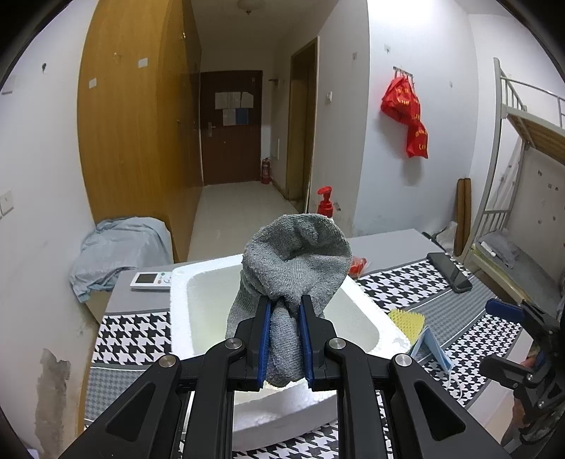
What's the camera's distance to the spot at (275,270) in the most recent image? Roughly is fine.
Depth: 12 centimetres.
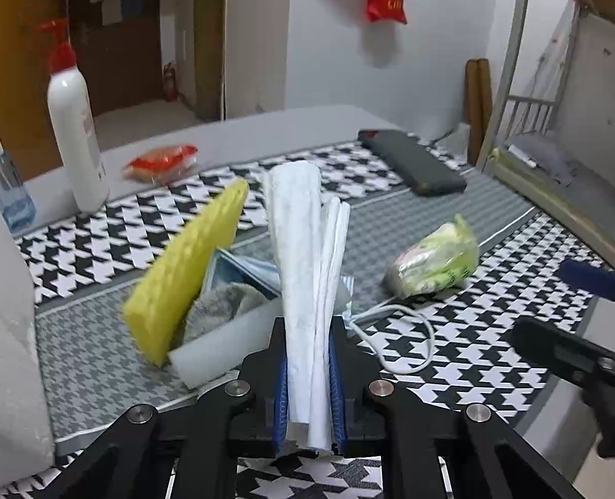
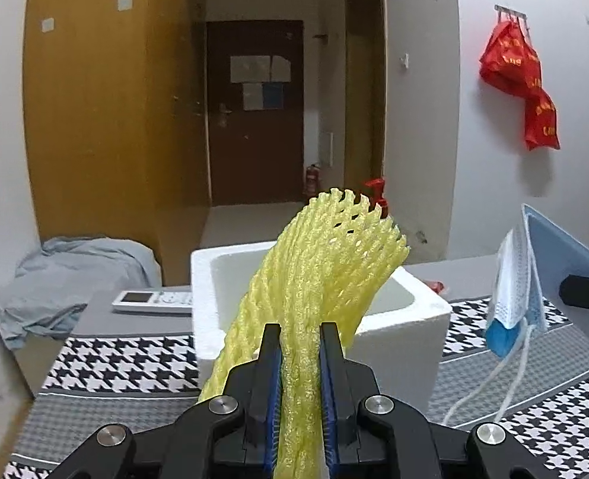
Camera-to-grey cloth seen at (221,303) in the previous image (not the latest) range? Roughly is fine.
Somewhere near 16 centimetres.
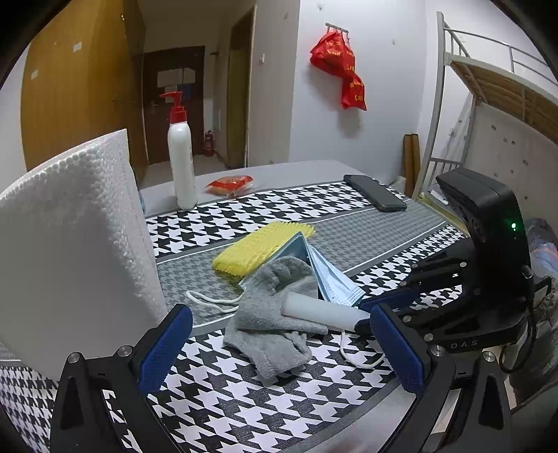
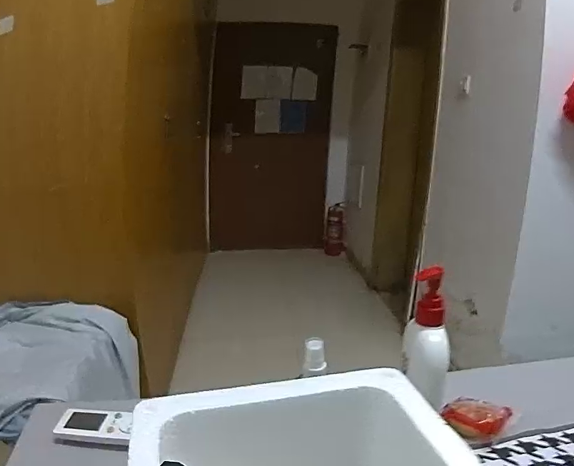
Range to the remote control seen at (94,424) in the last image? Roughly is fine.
Its depth is about 44 centimetres.
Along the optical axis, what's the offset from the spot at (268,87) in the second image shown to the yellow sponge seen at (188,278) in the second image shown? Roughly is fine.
About -121 centimetres.
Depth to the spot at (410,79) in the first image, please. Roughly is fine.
102 centimetres or so.
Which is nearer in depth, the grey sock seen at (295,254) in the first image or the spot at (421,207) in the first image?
The grey sock seen at (295,254) in the first image is the nearer one.
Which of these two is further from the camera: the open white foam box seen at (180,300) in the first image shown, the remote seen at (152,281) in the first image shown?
the remote
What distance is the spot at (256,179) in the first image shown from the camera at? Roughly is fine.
It's about 384 centimetres away.
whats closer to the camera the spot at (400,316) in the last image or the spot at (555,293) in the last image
That's the spot at (555,293) in the last image.
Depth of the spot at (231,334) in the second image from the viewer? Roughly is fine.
Around 15 centimetres.
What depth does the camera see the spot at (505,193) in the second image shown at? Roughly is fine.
The camera is 36 centimetres from the spot at (505,193) in the second image shown.
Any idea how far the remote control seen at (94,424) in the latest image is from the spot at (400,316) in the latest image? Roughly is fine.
approx 234 centimetres
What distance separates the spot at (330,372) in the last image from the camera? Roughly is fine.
197 centimetres, roughly.
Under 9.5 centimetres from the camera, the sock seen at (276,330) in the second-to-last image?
No.
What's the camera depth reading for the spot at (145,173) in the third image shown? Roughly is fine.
Approximately 138 centimetres.
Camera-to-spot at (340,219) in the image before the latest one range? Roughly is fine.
Somewhere near 34 centimetres.
